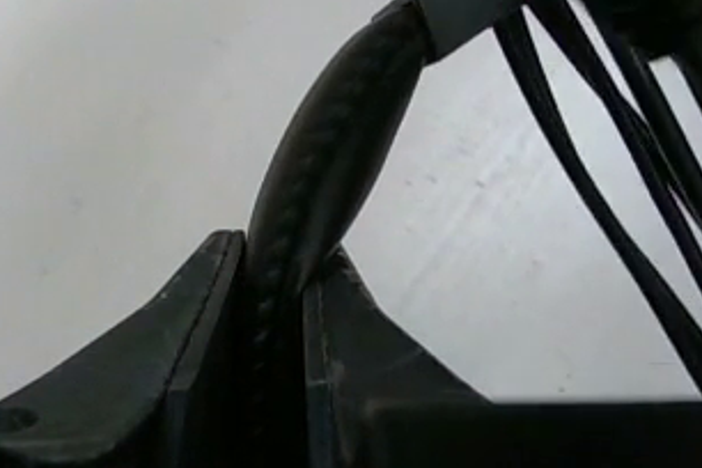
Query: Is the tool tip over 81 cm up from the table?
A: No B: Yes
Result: A
